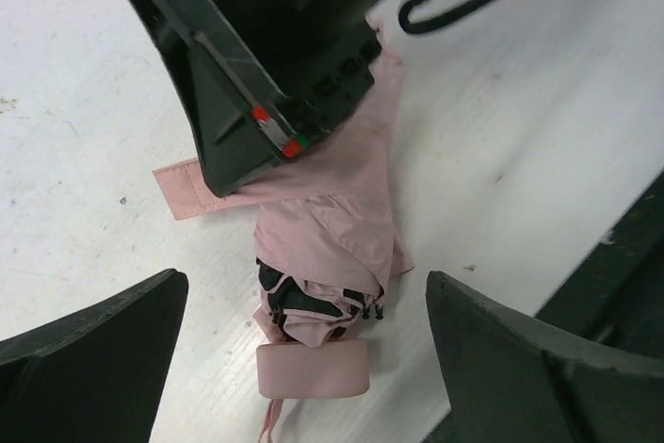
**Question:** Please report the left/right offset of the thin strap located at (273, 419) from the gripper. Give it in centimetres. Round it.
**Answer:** left: 2

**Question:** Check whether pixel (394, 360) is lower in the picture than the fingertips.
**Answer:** yes

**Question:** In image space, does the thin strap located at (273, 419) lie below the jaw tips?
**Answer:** yes

